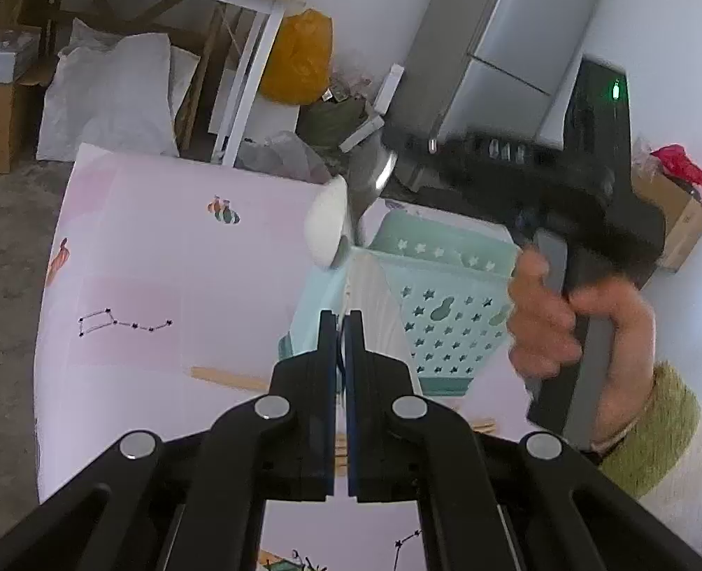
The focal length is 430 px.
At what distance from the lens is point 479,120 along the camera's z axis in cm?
185.8

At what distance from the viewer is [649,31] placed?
4.497 ft

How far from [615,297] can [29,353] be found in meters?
0.927

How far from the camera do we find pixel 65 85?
1.004 m

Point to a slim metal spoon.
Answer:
(369,187)

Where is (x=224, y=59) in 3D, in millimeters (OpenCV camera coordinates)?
(-540, -943, 1581)

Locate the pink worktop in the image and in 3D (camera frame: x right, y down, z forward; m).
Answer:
(143, 278), at (-0.185, -0.002, 0.354)

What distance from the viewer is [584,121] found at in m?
0.200

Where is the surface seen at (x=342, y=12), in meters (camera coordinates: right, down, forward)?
(-0.036, -1.367, 1.854)

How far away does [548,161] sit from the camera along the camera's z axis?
7.29 inches

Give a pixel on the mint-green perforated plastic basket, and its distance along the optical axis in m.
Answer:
(444,306), 0.311 m

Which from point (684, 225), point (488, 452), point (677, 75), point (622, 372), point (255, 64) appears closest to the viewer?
point (488, 452)

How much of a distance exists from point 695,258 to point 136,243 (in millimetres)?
1799

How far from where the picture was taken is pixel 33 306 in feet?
2.490

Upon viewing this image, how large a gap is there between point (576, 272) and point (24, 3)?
6.331 feet

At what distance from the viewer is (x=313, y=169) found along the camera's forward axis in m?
1.455

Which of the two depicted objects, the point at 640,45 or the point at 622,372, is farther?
the point at 640,45

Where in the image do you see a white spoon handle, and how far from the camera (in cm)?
(374, 295), 15.1 cm

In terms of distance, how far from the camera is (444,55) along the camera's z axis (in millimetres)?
1804

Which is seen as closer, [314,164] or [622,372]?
[622,372]

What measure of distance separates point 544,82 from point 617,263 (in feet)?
6.736
